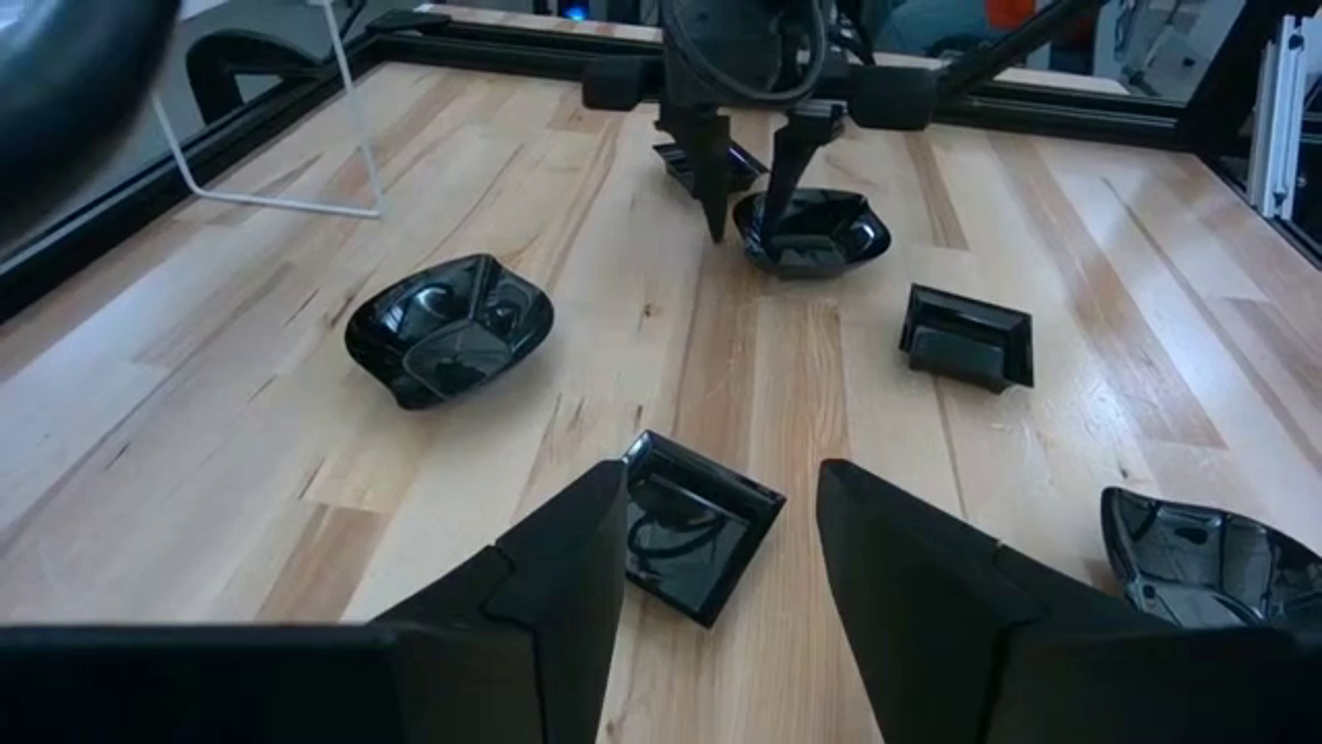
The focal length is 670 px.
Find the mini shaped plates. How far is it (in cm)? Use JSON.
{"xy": [451, 333], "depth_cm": 29.7}
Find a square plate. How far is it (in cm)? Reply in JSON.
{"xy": [693, 523], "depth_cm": 24.8}
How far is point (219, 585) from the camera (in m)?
0.227
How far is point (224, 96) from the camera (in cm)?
52.8
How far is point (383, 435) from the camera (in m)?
0.282
